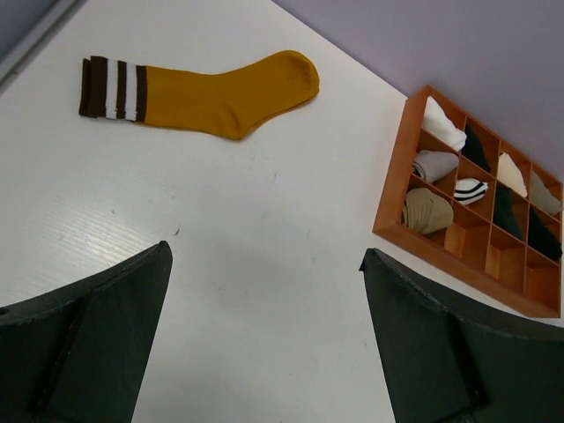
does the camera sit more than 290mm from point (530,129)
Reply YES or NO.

YES

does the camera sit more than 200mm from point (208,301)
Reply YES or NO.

YES

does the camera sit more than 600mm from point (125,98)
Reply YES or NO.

NO

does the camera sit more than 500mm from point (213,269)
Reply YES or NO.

NO

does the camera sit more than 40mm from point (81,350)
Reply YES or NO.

YES

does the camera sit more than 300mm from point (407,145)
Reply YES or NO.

YES

